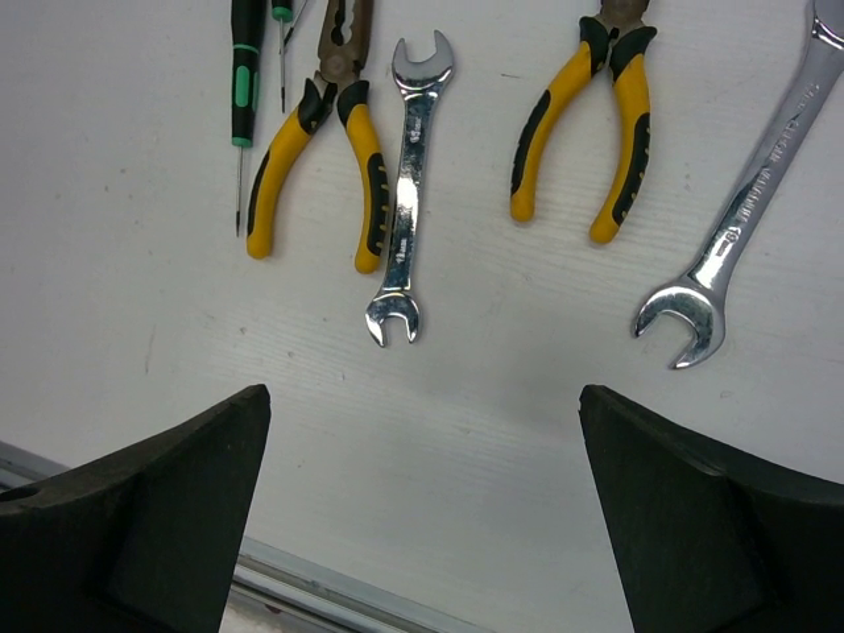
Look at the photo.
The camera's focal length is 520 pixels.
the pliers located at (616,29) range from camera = 22.9 centimeters.
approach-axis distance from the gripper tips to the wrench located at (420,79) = 17.9 centimeters.
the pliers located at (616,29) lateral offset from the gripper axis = 8.7 centimeters right.
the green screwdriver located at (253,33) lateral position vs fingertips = 8.8 centimeters left.
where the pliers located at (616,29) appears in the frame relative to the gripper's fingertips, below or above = Above.
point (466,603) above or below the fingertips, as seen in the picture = Below.
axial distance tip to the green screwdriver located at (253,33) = 21.3 centimeters.
